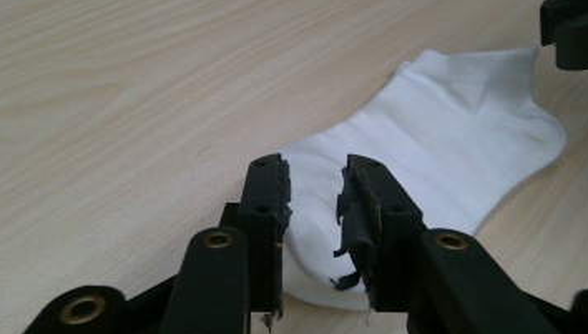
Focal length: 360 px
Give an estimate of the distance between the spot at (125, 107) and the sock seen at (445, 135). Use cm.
About 17.0 cm.
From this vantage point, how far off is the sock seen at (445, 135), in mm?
I'd say 199 mm.
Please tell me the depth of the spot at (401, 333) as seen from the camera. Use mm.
Maybe 144 mm.
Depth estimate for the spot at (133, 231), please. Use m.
About 0.147 m.
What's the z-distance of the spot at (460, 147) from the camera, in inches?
Maybe 7.8 in.
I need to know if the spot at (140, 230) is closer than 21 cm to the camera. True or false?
true
